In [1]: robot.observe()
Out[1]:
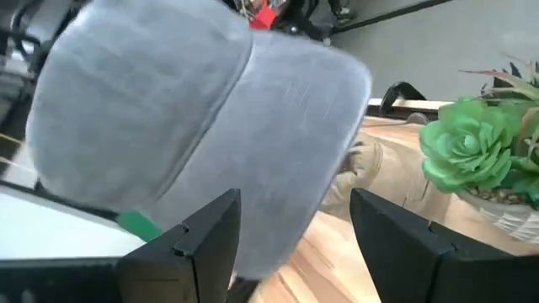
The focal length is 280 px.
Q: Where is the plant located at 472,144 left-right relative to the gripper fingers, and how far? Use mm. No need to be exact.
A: 167 millimeters right
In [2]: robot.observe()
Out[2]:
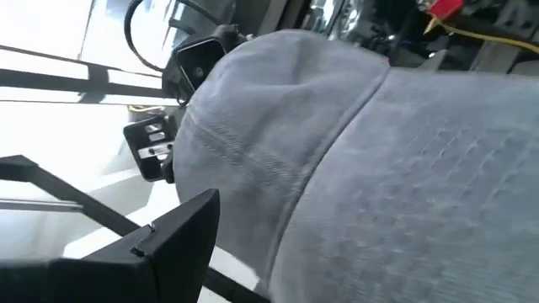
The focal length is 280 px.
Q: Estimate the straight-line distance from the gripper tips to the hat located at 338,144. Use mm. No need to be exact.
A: 26 millimeters
